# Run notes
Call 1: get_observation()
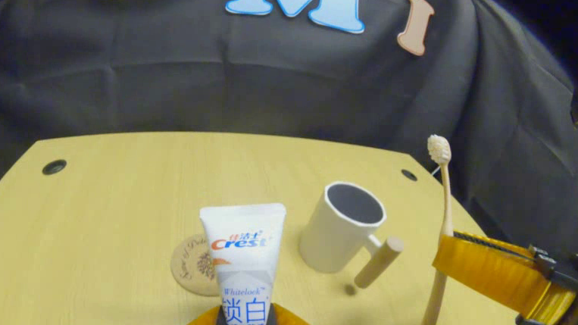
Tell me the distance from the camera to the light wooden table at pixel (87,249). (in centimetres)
22.5
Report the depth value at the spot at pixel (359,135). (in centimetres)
85.4
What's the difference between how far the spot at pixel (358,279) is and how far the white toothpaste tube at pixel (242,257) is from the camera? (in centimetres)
17.9
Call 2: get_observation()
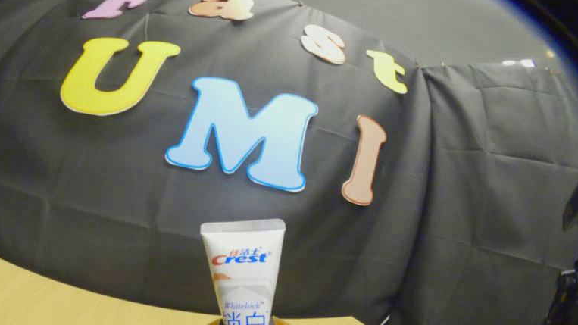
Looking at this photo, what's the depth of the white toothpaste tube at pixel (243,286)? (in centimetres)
8.5
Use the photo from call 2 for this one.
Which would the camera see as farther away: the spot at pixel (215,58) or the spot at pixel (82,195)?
spot at pixel (215,58)
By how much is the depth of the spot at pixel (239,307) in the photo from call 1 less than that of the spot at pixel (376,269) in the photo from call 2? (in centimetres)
76.0
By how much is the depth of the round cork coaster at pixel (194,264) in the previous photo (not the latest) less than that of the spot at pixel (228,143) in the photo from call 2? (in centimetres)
44.3
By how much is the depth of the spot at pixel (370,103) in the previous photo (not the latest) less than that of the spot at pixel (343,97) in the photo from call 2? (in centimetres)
13.5
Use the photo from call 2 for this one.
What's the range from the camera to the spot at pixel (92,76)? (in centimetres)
55.4
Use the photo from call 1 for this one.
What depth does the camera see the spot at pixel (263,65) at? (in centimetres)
65.2
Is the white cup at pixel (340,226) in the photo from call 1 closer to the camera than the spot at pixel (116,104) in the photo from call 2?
Yes
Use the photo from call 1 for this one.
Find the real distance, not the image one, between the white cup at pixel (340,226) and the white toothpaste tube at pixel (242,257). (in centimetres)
20.5
